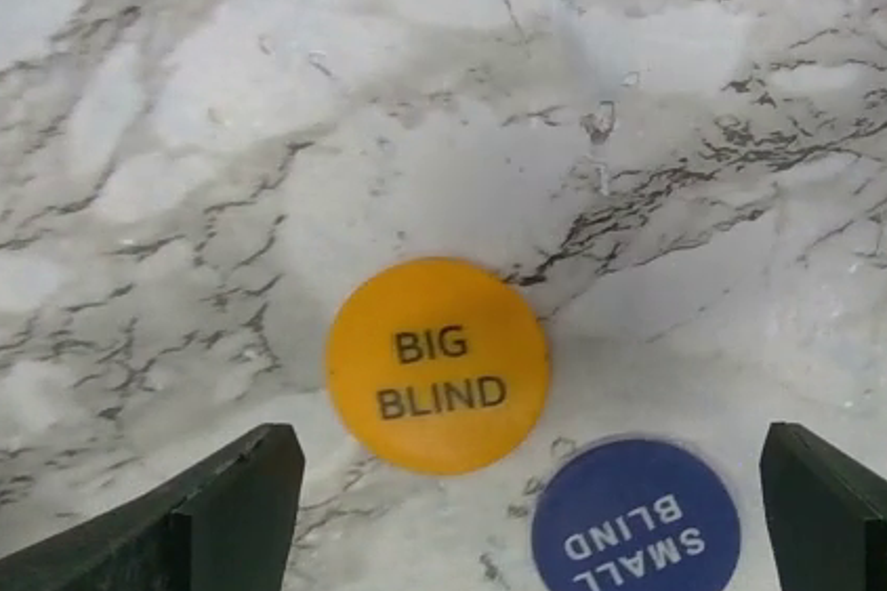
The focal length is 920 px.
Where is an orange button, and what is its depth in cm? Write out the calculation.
Location: (434, 343)
Edge pixels: (326, 367), (549, 367)
Apparent span = 549 - 326 = 223 px
True span: about 4.9 cm
Depth = focal length * true span / apparent span = 920 * 4.9 / 223 = 20.2 cm
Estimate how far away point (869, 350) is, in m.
0.198
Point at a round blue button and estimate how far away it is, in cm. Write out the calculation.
Location: (637, 518)
Edge pixels: (532, 534), (738, 534)
Apparent span = 738 - 532 = 206 px
True span: about 4.7 cm
Depth = focal length * true span / apparent span = 920 * 4.7 / 206 = 21.0 cm
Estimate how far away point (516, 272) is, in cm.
19.6
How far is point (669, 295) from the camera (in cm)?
19.6
